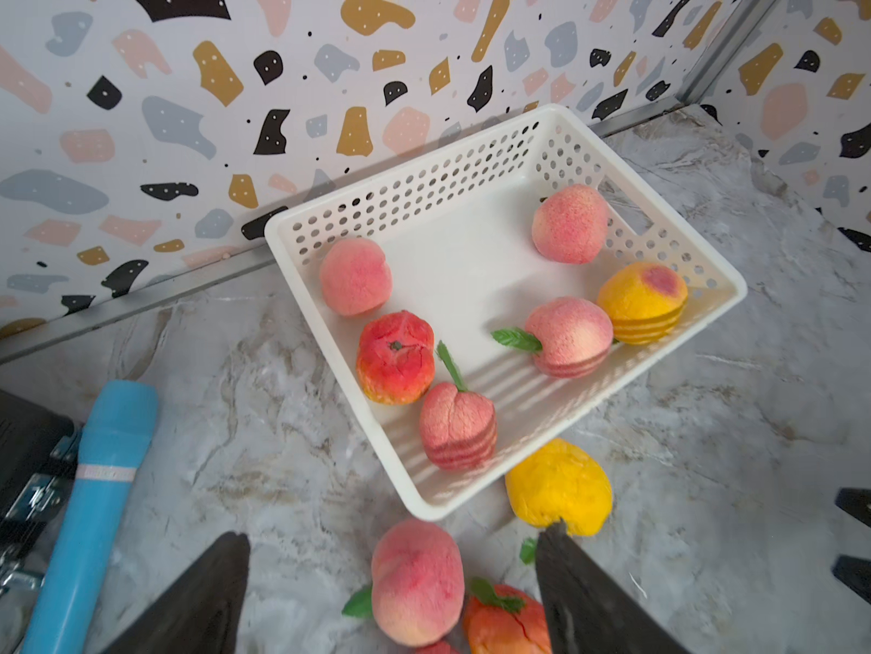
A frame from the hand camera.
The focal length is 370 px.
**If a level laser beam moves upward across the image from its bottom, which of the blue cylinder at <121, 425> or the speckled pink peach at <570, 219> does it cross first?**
the blue cylinder

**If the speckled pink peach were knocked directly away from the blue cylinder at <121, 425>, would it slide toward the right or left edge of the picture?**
right

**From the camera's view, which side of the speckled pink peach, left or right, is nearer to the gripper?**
left

